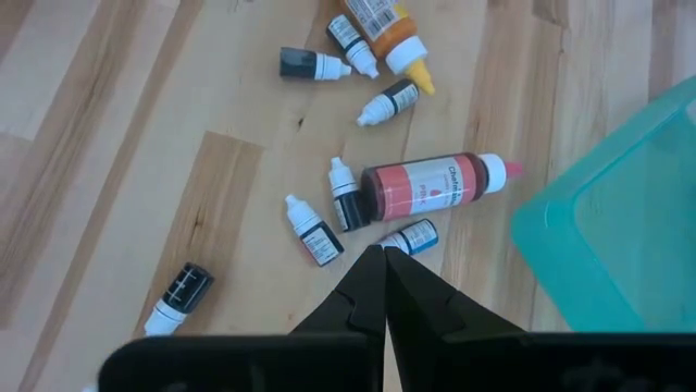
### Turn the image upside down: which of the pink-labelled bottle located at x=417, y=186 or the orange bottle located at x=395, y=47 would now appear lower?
the orange bottle

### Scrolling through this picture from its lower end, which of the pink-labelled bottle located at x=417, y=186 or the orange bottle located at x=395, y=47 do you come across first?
the pink-labelled bottle

